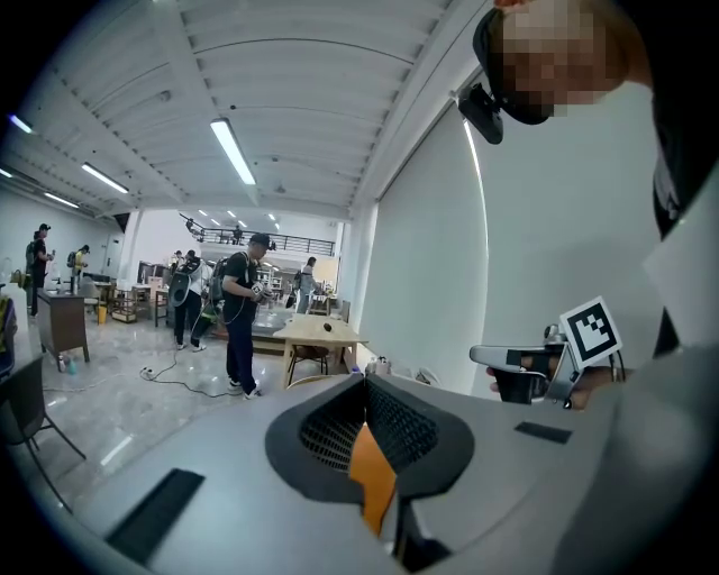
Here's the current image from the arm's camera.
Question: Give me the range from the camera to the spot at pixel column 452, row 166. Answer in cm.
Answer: 84.9 cm.

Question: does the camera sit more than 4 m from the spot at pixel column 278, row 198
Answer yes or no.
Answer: no

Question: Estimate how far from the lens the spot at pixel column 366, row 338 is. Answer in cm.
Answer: About 204.3 cm.

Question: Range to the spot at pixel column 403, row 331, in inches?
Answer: The depth is 50.0 in.

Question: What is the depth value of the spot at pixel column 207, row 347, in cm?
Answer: I'd say 205.1 cm.

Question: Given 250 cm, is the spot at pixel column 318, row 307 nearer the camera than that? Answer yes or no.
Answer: no

